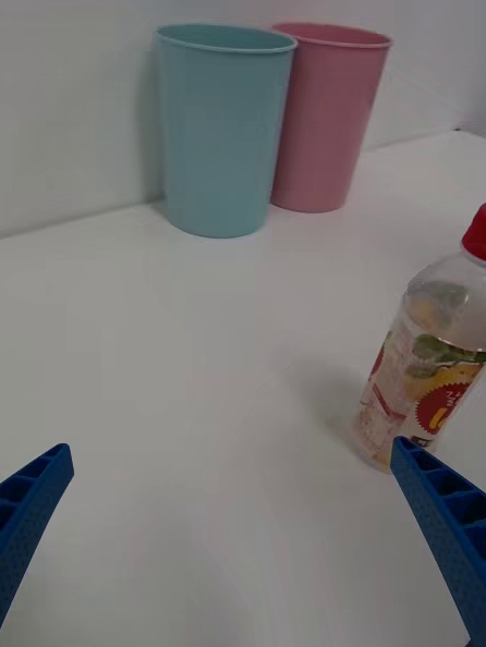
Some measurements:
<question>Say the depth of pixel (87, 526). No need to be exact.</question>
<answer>27 centimeters</answer>
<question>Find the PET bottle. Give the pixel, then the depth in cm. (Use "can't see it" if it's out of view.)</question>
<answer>(432, 357), 26 centimeters</answer>
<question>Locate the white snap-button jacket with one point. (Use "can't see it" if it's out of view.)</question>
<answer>can't see it</answer>
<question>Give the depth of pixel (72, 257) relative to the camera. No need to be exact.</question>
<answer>52 centimeters</answer>
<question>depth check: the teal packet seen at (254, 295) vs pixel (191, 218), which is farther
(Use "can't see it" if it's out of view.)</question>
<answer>can't see it</answer>
